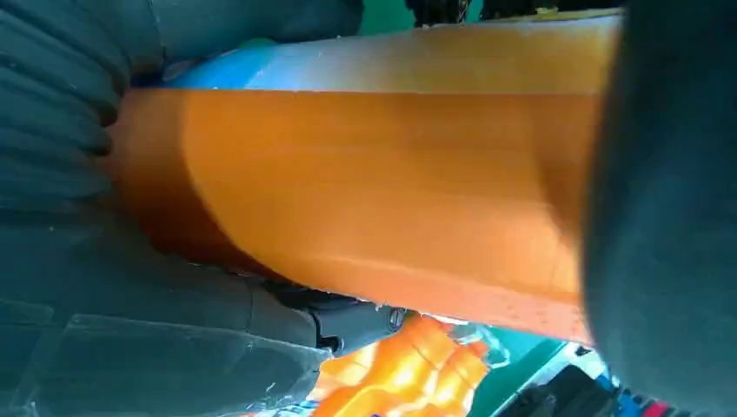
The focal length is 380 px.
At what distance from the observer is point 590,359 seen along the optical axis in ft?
3.308

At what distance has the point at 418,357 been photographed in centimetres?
32.5

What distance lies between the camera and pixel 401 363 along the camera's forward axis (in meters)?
0.318

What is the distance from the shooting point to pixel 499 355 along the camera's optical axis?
42.7 cm

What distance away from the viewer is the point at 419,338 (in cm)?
32.8

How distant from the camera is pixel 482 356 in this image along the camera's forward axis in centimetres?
41.8

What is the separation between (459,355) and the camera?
40.0cm

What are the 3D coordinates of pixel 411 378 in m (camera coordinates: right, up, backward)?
(0.036, -0.143, -0.320)

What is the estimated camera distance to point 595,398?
0.898 meters

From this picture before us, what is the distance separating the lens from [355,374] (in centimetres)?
24.6

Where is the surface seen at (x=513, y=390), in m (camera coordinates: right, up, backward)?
(0.300, -0.374, -0.778)
